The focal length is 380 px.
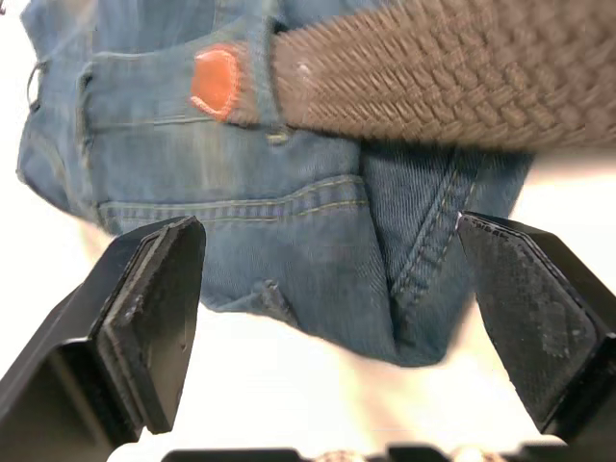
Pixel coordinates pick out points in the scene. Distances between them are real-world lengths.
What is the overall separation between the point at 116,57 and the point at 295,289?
0.174 metres

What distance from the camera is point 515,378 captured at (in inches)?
3.07

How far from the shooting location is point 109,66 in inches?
8.68

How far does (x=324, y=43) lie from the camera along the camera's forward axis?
11.6cm

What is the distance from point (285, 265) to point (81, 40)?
0.220 metres

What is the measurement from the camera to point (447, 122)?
10.1 centimetres

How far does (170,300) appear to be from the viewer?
7.2 centimetres

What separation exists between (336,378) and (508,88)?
129 millimetres

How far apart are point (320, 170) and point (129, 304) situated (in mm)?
88

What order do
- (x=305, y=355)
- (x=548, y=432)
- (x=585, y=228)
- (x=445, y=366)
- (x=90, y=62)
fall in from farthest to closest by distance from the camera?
(x=90, y=62) → (x=305, y=355) → (x=445, y=366) → (x=585, y=228) → (x=548, y=432)

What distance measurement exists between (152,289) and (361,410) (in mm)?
118

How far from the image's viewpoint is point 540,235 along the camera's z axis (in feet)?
0.244

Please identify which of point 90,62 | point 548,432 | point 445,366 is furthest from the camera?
point 90,62

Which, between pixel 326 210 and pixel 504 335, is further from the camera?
pixel 326 210

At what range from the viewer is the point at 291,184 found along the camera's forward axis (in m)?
0.144

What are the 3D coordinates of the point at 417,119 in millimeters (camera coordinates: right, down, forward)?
(31, -30, 106)

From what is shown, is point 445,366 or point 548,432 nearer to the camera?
point 548,432

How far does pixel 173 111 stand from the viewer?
18.7 cm

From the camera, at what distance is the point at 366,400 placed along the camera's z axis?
0.152m

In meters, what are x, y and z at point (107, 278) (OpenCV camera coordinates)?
(-0.035, 0.009, 0.066)

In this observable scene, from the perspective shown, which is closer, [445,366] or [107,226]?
[445,366]

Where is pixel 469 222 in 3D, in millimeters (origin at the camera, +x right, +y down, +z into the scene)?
(40, -1, 94)

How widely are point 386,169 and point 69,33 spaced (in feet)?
0.875
